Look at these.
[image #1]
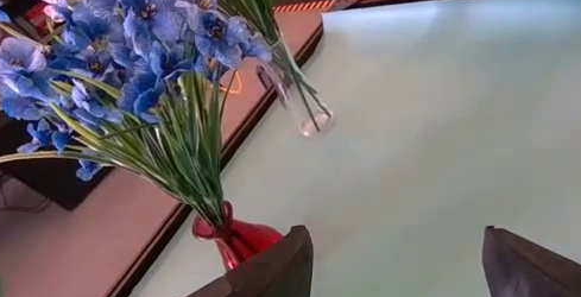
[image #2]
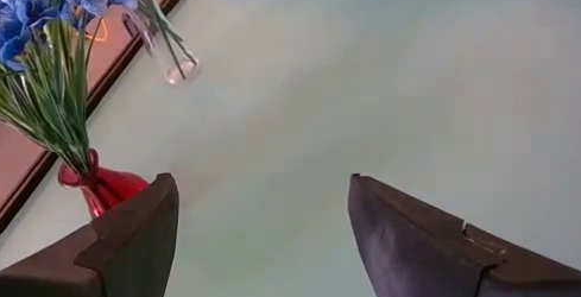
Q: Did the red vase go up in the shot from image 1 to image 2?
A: yes
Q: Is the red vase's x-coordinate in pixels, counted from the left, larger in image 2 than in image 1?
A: no
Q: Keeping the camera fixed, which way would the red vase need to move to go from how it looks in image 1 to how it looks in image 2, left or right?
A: left
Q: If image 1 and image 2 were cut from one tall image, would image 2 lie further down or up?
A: down
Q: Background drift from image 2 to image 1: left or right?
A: right
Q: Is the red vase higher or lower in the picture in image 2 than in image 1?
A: higher
